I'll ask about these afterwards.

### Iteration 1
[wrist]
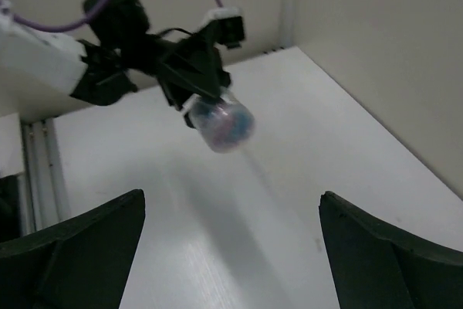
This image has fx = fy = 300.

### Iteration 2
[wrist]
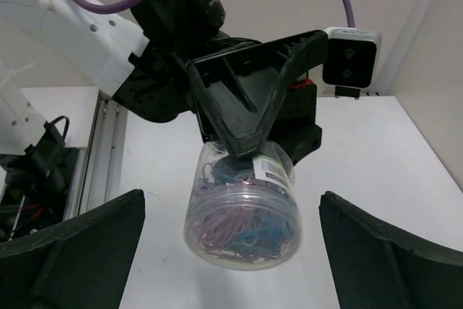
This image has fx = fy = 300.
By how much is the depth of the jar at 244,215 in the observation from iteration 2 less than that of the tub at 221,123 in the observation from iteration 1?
174mm.
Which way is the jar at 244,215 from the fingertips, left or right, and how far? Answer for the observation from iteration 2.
Right 7mm.
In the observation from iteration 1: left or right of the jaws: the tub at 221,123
Left.
